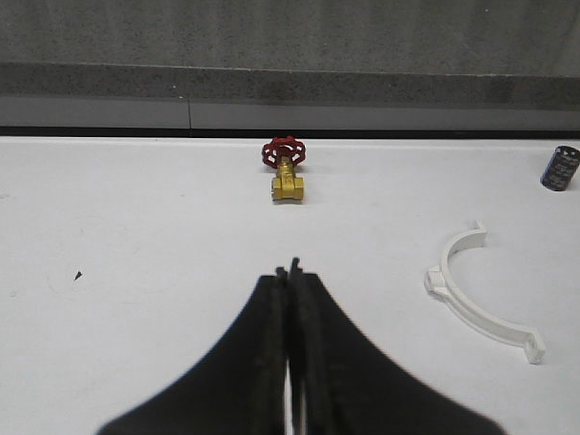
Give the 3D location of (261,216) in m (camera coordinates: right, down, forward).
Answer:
(-0.031, -0.001, 0.500)

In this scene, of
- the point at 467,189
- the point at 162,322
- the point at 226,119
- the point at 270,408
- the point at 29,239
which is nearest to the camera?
the point at 270,408

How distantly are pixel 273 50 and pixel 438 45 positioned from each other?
9.37 inches

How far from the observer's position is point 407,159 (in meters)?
0.60

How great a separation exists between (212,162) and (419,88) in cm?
27.4

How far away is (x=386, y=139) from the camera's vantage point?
0.64 m

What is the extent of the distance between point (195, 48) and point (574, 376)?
52.3 centimetres

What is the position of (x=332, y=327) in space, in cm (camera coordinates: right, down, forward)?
(0.8, 2.2, 9.3)

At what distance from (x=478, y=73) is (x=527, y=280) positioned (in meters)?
0.27

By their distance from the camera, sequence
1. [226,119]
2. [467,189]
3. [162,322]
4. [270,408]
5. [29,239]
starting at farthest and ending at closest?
1. [226,119]
2. [467,189]
3. [29,239]
4. [162,322]
5. [270,408]

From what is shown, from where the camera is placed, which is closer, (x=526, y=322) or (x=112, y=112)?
(x=526, y=322)

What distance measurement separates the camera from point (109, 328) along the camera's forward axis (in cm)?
38.2

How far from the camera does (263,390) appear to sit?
6.9cm

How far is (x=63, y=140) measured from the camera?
1.906ft

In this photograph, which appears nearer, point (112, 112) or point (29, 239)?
point (29, 239)

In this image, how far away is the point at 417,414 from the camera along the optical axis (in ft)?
0.21

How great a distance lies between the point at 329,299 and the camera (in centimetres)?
10.7

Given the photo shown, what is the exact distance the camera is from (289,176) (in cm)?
51.6

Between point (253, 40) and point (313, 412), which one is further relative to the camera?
point (253, 40)

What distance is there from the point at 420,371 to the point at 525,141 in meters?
0.43

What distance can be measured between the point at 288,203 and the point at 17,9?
0.45m

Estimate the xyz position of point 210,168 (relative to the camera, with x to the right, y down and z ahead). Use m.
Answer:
(-0.096, -0.058, 0.558)

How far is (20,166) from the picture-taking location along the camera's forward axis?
21.12 inches
